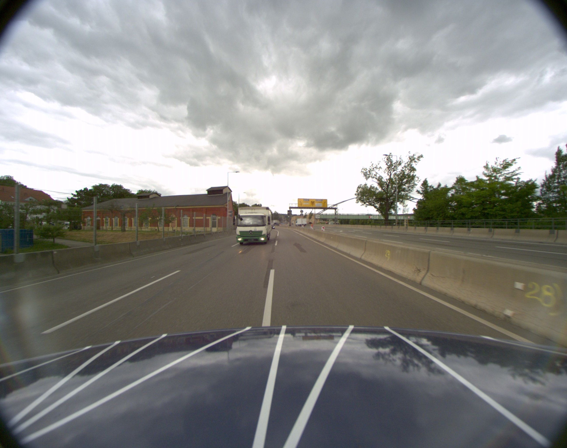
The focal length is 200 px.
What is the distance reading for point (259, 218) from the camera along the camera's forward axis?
16.6m

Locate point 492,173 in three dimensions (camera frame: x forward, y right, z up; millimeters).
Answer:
(20896, 21848, 5565)

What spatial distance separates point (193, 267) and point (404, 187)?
5027cm

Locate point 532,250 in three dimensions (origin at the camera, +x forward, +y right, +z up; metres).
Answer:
(10.12, 12.59, -1.25)

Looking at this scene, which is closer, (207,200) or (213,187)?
(207,200)

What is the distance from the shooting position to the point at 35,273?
635 centimetres

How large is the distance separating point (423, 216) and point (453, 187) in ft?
17.7

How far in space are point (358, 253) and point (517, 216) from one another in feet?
65.4

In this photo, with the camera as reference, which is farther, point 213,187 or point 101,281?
point 213,187

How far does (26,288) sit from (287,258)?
28.1 feet

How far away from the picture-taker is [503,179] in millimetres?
18221

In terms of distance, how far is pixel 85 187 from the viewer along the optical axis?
61888 mm

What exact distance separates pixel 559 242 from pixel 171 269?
20779 millimetres

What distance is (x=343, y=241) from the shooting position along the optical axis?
11.1 m

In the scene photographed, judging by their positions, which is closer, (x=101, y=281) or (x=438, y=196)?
(x=101, y=281)

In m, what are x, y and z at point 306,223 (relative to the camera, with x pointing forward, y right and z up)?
(76.14, 8.43, 1.27)

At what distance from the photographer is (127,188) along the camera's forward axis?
261ft

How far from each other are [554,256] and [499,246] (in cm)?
351

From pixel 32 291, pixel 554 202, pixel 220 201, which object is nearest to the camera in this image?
pixel 32 291

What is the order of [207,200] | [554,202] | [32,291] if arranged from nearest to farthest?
[32,291] → [554,202] → [207,200]

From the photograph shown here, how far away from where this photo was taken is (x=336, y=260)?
8777 millimetres

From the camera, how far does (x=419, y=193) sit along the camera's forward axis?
27389mm

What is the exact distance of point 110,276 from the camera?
701 centimetres
